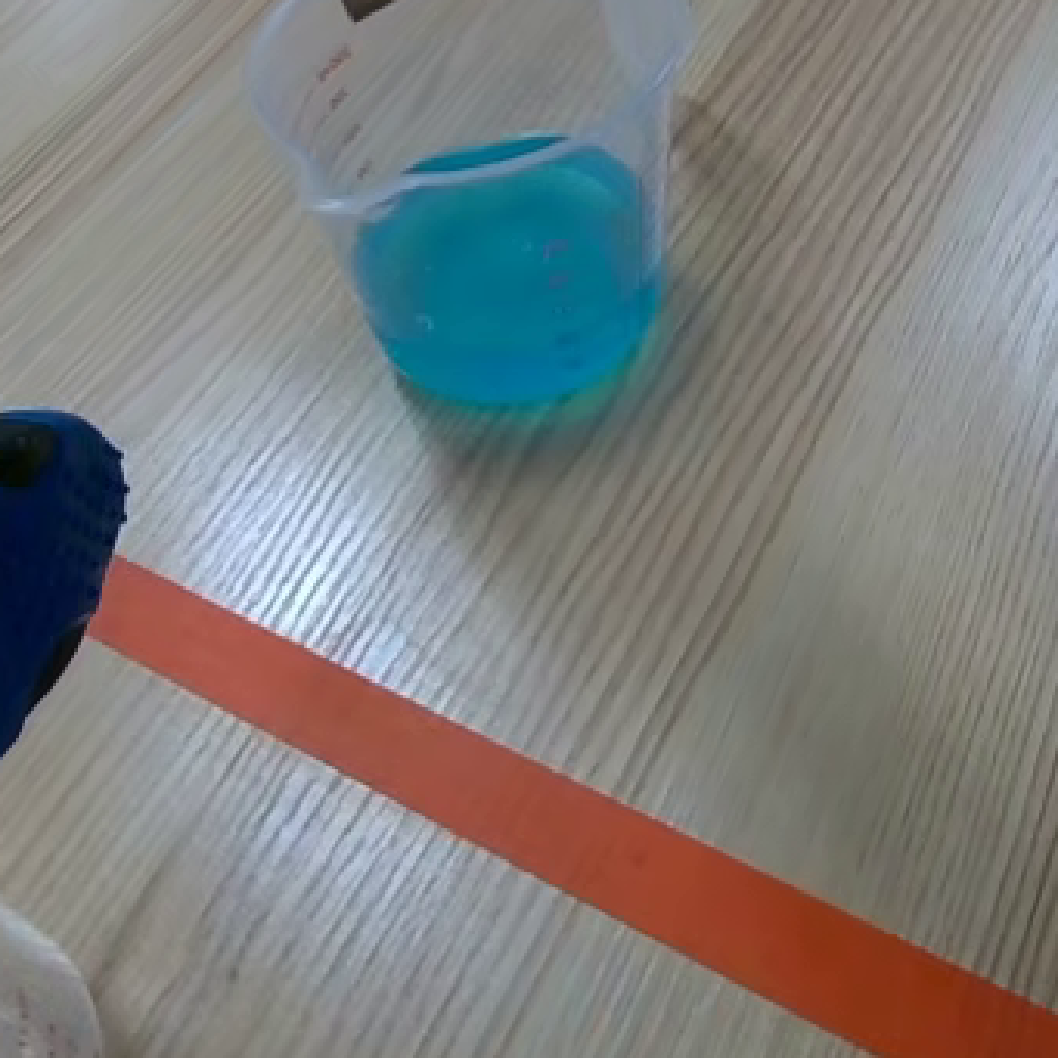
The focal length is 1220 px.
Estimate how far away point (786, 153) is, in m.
0.340
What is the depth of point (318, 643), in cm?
26.9
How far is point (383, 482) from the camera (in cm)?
29.2
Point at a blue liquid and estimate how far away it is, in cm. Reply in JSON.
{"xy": [510, 286], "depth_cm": 26.0}
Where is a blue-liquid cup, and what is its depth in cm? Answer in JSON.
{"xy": [476, 131], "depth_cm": 32.3}
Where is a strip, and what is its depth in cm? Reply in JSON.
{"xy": [957, 1031], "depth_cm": 20.3}
